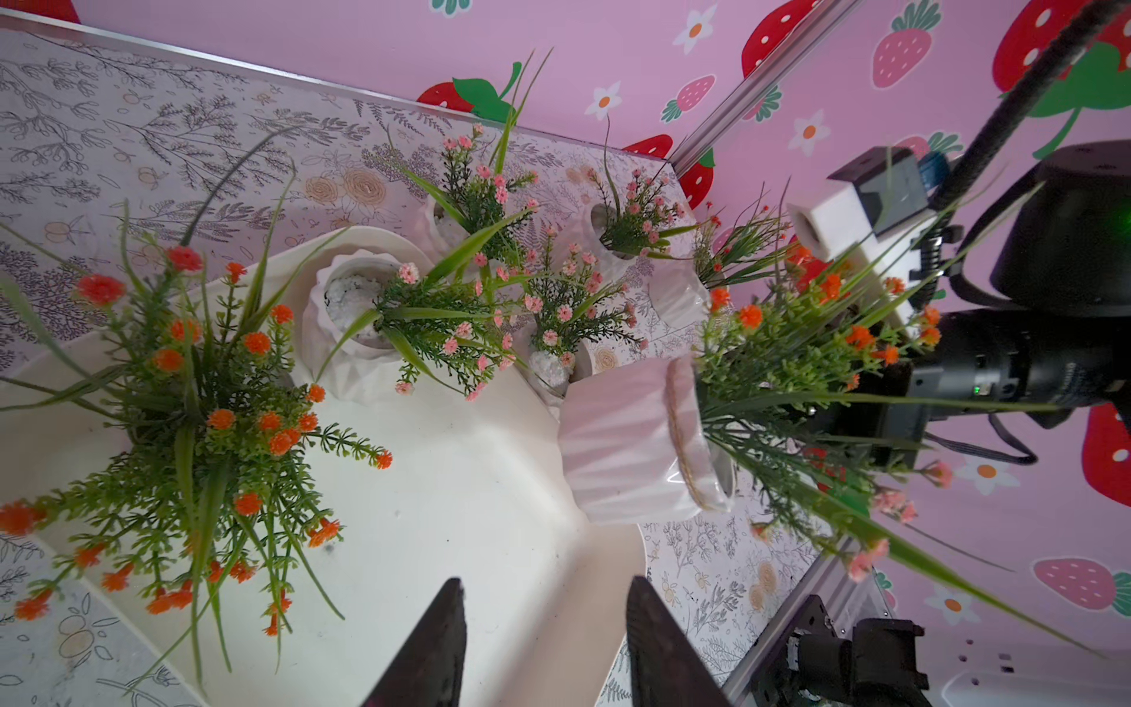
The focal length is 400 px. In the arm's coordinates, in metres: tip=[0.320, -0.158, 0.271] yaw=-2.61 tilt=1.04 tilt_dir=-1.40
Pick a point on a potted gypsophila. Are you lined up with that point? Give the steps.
Potted gypsophila: pixel (202, 506)
Going straight down, the gripper lands at: (375, 583)
Error right in the picture ≈ -0.091 m
Error up in the picture ≈ 0.027 m
Picture right, in the arm's axes = (cos(yaw), sin(yaw)) = (cos(-2.61), sin(-2.61)) = (-0.862, -0.507)
Picture up, in the arm's axes = (-sin(yaw), cos(yaw)) = (0.507, -0.862)
Move = error right × picture right + error up × picture up = -0.091 × (-0.862, -0.507) + 0.027 × (0.507, -0.862) = (0.092, 0.023) m
Target = tip + move = (0.320, -0.158) + (0.092, 0.023) = (0.412, -0.135) m
Length of the move = √(0.092² + 0.023²) = 0.095 m
Lined up (within 0.02 m)? 0.095 ≥ 0.02, so no
